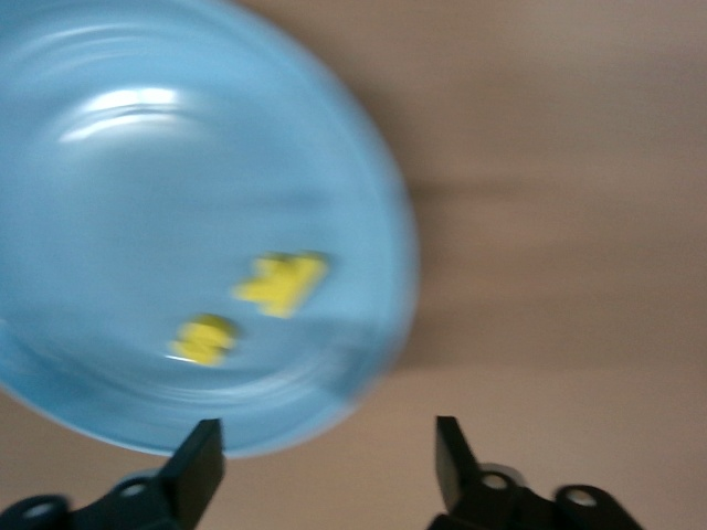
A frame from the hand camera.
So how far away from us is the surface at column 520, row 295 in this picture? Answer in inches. 7.4 in
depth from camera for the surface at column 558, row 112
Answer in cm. 15.7 cm
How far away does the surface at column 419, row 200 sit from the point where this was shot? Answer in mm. 173 mm
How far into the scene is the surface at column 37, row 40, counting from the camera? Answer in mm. 143 mm
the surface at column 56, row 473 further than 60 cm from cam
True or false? false
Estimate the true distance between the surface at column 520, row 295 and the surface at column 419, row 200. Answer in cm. 6.4 cm
